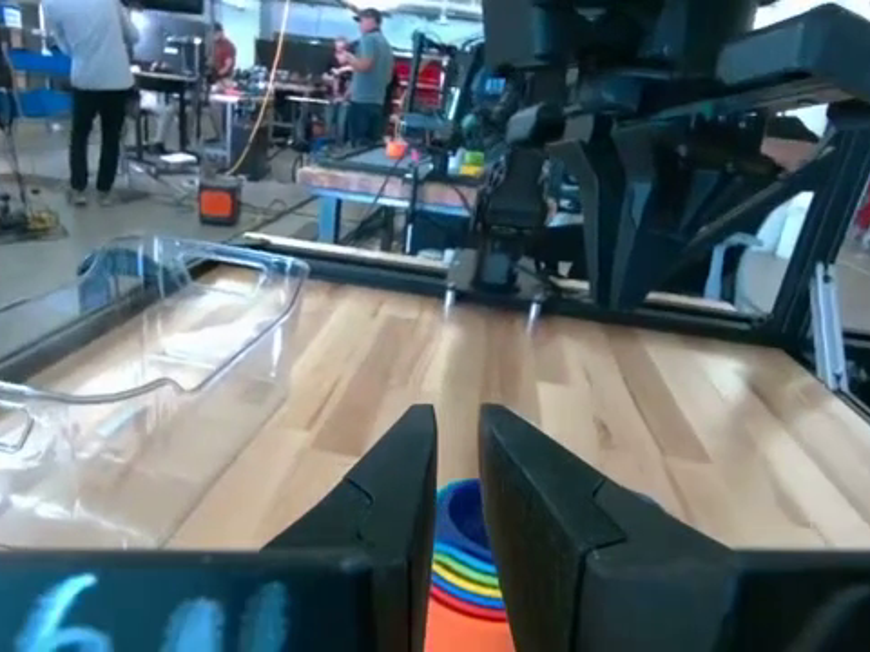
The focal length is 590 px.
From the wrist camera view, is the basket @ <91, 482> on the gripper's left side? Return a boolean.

True

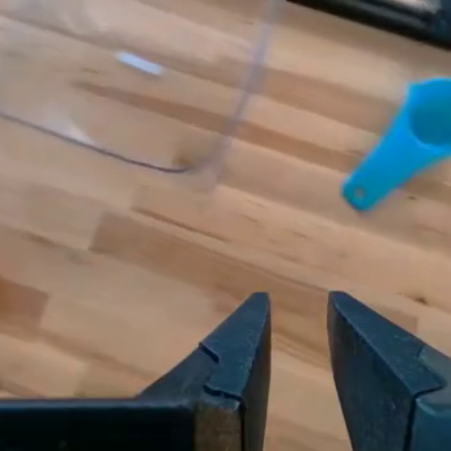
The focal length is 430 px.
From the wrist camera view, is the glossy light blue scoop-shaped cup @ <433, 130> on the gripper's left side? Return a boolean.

False

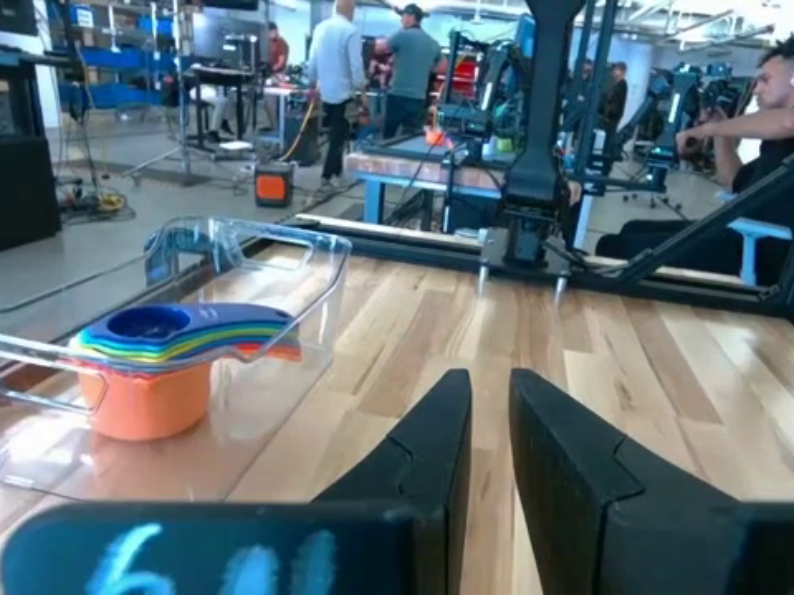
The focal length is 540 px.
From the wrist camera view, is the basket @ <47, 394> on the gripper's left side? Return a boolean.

True

